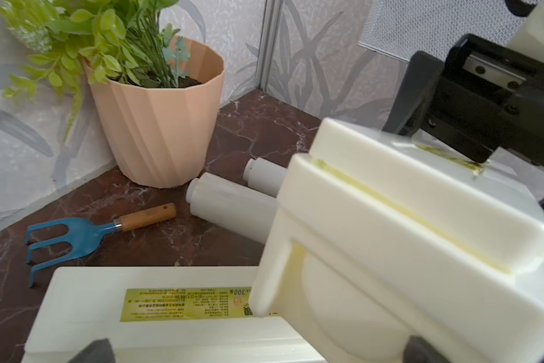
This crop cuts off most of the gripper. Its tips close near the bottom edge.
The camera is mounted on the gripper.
Query: Sideways adjustment for the wooden handle? Report lengths in cm. Roughly is fine. Answer in JSON. Positive means left.
Result: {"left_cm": 16}
Query: The gripper must shift which way to line up with the bottom dispenser, left or right? Answer in JSON.
Result: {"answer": "left"}
